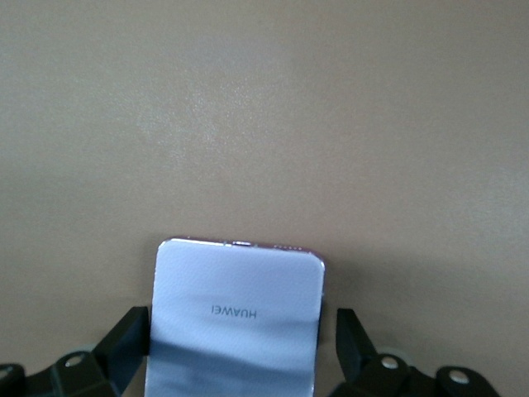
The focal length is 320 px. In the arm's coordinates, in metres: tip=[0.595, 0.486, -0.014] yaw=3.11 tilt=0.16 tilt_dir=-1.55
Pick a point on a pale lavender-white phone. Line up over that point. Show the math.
Pale lavender-white phone: at (237, 303)
Spot straight below the gripper: (245, 316)
Offset right in the picture ≈ -0.001 m
Offset up in the picture ≈ 0.013 m
Picture right, in the arm's axes = (cos(yaw), sin(yaw)) = (cos(3.11), sin(3.11)) = (-1.000, 0.032)
Picture up, in the arm's axes = (-sin(yaw), cos(yaw)) = (-0.032, -1.000)
Move = offset right * picture right + offset up * picture up = -0.001 * (-1.000, 0.032) + 0.013 * (-0.032, -1.000) = (0.001, -0.013) m
Goal = tip + move = (0.595, 0.486) + (0.001, -0.013) = (0.596, 0.473) m
Length of the move = sqrt(0.001^2 + (-0.013)^2) = 0.013 m
Lined up already (within 0.02 m)? 0.013 < 0.02, so yes
